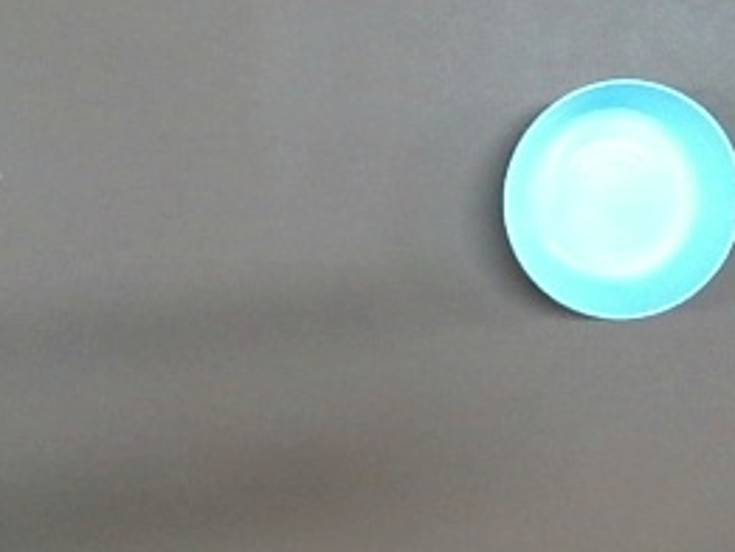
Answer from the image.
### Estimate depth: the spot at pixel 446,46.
580 mm

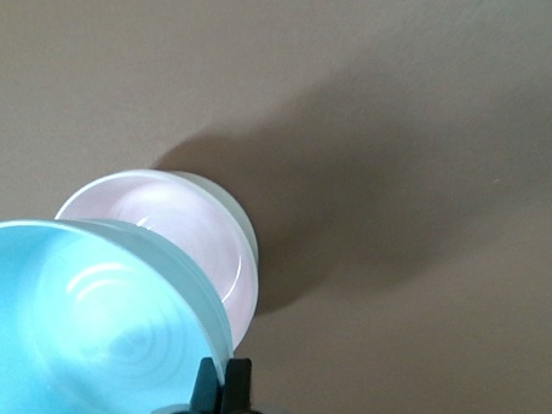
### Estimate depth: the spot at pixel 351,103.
246 mm

